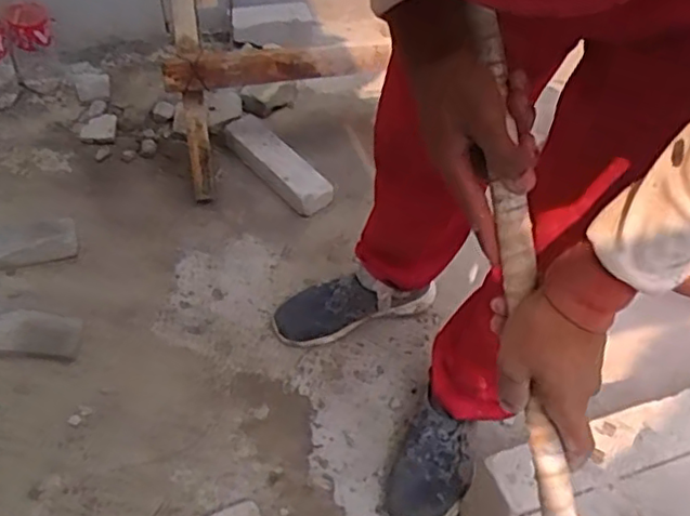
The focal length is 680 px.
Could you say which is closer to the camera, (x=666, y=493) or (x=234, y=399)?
(x=666, y=493)

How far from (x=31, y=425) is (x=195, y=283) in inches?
13.56

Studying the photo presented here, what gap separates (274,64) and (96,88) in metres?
0.527

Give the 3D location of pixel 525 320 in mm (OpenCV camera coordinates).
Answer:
(126, 43, 484)

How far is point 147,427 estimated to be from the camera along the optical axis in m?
1.039

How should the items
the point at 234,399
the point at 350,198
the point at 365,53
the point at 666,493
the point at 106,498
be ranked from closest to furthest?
the point at 666,493 → the point at 106,498 → the point at 234,399 → the point at 365,53 → the point at 350,198

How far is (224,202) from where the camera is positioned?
1.333 meters

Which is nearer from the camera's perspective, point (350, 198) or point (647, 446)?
point (647, 446)

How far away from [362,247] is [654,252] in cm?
66.0

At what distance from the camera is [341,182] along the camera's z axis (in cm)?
142.0

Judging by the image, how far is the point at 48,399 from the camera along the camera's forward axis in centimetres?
105.0

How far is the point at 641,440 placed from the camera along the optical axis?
868 mm

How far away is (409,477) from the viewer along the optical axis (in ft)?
3.212

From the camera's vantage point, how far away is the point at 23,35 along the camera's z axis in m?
1.329

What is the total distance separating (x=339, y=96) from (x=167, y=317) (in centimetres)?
67.9

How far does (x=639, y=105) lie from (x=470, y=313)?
1.427 feet

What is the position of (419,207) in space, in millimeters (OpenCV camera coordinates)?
(103, -72, 950)

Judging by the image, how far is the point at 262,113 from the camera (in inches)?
57.58

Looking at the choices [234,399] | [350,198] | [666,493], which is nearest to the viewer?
[666,493]

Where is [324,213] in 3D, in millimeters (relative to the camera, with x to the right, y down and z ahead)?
(-41, -89, 1339)

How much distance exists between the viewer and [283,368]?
1116 millimetres

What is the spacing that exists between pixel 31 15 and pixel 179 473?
94.2cm

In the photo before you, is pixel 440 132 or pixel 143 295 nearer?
pixel 440 132
